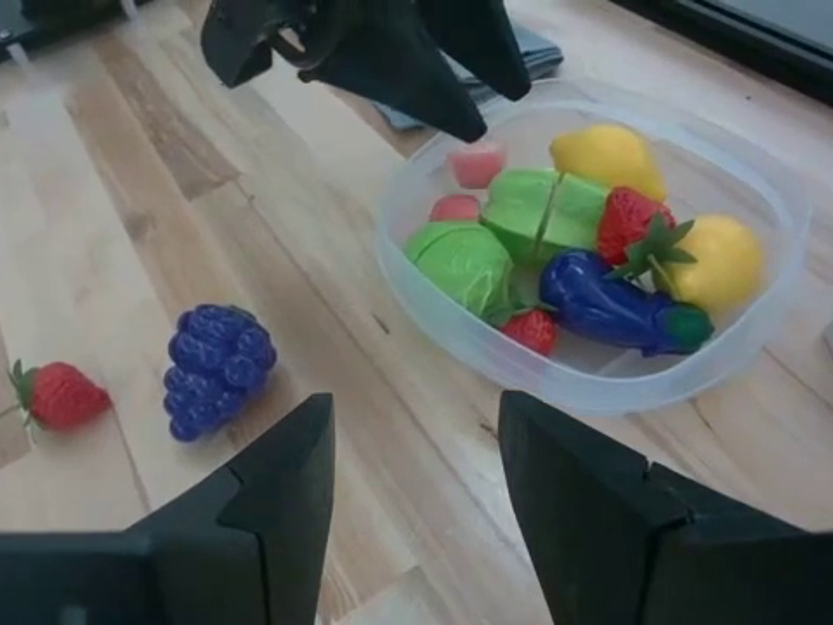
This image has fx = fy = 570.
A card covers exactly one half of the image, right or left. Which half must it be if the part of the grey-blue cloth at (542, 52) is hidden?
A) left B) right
B
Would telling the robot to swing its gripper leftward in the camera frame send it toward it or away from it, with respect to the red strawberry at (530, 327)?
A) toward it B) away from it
B
